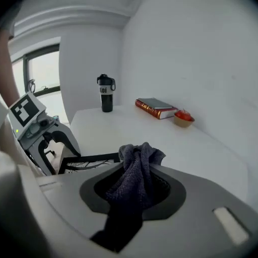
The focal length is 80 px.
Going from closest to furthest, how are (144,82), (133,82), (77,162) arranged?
(77,162), (144,82), (133,82)

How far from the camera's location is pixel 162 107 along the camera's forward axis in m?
0.41

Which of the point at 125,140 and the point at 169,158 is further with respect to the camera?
the point at 125,140

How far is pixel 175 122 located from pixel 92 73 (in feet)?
4.81

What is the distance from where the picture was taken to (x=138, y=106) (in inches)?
21.95

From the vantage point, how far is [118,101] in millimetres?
1544

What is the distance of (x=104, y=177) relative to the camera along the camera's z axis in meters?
0.07

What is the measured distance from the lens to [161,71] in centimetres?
47.2

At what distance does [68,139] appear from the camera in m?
0.18

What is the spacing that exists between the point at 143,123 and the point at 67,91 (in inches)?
58.95

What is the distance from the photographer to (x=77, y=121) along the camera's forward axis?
0.36m

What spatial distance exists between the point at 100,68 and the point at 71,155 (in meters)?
1.48

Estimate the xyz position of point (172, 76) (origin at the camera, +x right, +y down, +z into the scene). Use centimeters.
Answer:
(28.7, -36.2, 40.6)

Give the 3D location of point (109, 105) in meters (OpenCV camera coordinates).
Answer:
(-0.120, -0.143, 0.450)

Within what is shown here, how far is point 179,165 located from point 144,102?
43.4cm

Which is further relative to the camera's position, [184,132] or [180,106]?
[180,106]

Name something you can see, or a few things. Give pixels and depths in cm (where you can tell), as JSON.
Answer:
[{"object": "window", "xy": [41, 76]}, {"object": "cloth", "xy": [137, 162], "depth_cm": 8.9}]

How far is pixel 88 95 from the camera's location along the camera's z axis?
48.52 inches
